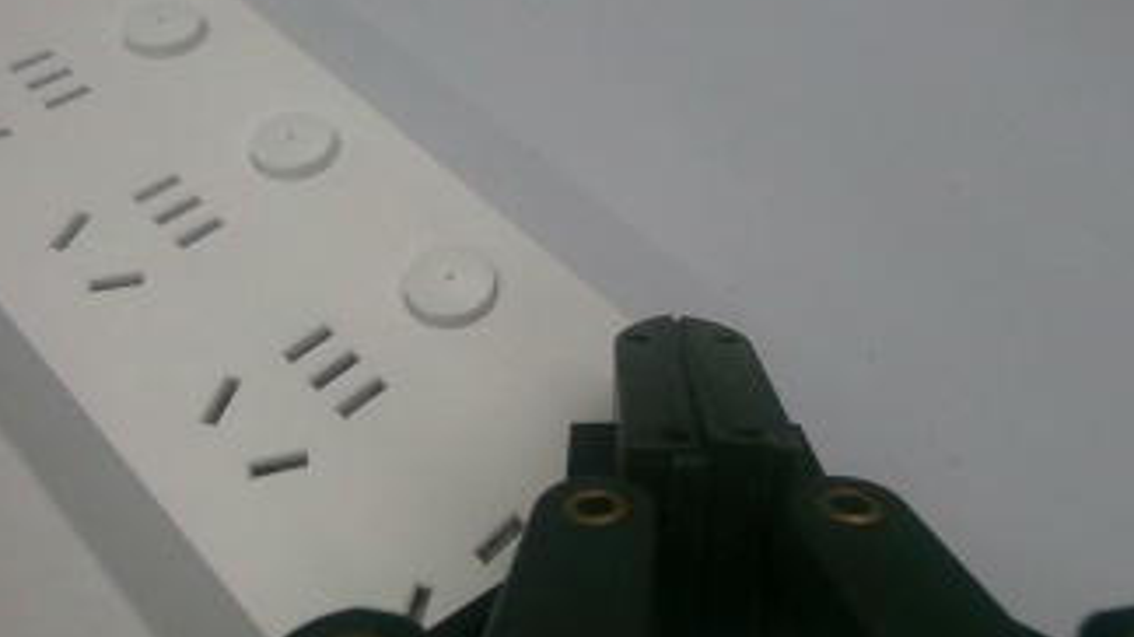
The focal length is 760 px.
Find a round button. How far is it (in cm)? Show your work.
Location: (449, 274)
Opposite edges: (404, 288), (495, 288)
Span in the image = 495 - 404 = 91 px
Physical span ≈ 1.4 cm
Depth = focal length × physical span / span in the image = 760 × 1.4 / 91 = 11.7 cm
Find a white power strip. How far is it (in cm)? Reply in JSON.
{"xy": [278, 355], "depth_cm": 11.1}
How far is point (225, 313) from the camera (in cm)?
11.4
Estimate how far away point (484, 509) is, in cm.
10.1
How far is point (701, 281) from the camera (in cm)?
16.7
